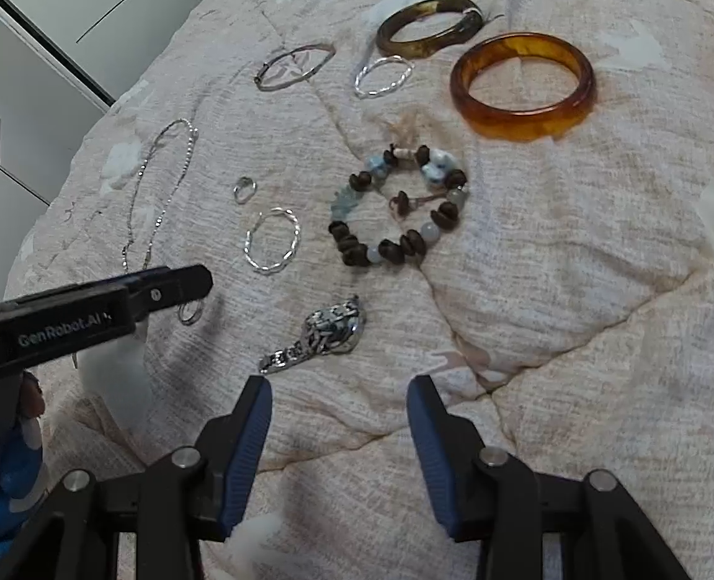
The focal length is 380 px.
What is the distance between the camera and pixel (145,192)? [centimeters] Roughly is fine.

It's 30 centimeters away.

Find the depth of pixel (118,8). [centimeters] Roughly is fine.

Roughly 77 centimeters.

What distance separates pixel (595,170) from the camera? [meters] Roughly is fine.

Approximately 0.12 meters.

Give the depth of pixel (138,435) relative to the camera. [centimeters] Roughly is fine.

18 centimeters or so.

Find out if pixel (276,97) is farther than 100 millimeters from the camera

yes

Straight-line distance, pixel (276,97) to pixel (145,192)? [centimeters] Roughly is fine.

I get 15 centimeters.

